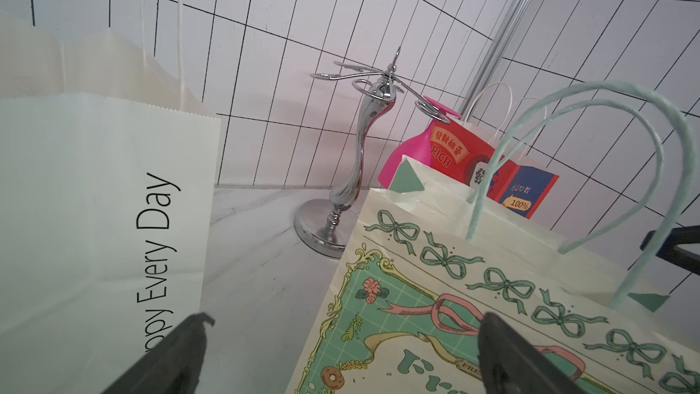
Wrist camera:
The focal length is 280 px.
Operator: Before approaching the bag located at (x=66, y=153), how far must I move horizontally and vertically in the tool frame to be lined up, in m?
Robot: 0.127 m left; 0.031 m up
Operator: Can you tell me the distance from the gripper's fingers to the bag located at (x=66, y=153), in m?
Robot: about 0.144 m
